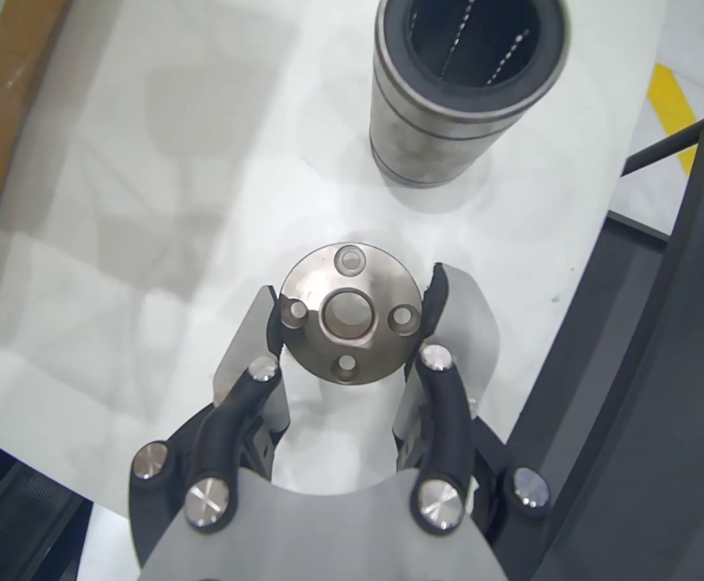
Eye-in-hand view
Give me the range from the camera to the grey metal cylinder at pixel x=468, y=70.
approx. 112 mm
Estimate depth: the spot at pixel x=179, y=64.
approx. 148 mm
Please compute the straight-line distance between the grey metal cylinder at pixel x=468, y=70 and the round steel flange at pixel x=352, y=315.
approx. 101 mm
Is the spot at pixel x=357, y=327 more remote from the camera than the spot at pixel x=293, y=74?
no
